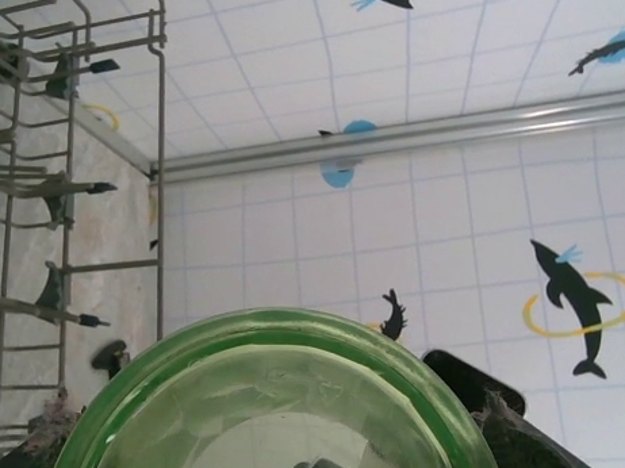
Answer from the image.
<question>What's the z-distance of point (382,467) from the camera? Answer in a sentence.</question>
<answer>Point (382,467) sits about 9.0 centimeters away.</answer>
<question>i need the depth for point (112,75)
Tell me briefly.</question>
<answer>Roughly 58.0 centimeters.</answer>
<question>between point (518,237) and point (387,8) which is further from camera
Answer in a sentence.</question>
<answer>That would be point (518,237).</answer>
<question>If I'm looking through this camera, how far away is point (204,207)? Tell me briefly.</question>
<answer>81.3 centimeters, roughly.</answer>
<question>Camera distance of point (413,126)? Tell me briefly.</question>
<answer>About 75.9 centimeters.</answer>
<question>Estimate how far point (213,234) lies from point (112,75) in the physical scene. Tell me briefly.</question>
<answer>~29.1 centimeters</answer>
